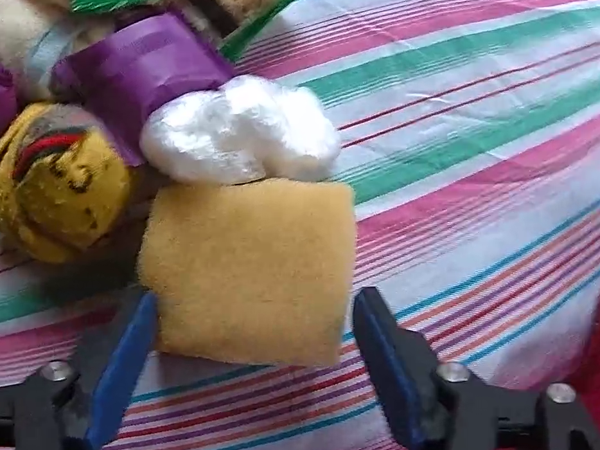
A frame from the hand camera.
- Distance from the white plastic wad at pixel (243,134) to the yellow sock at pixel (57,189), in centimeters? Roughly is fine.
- Estimated: 6 cm.
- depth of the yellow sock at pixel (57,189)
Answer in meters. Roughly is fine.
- Close to 0.11 m.
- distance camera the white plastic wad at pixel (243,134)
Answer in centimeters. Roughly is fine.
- 12 cm.
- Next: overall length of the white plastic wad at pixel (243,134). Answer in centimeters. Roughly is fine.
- Best guess, 7 cm.
